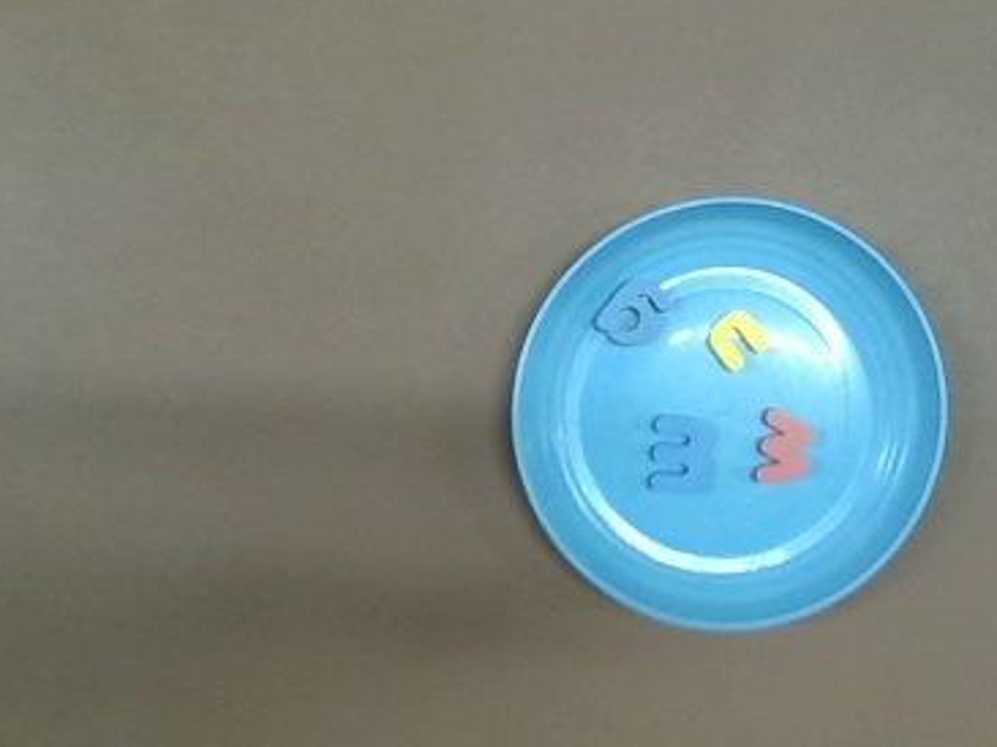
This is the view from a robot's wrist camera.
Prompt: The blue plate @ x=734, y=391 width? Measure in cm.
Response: About 19.7 cm, judging by the image.

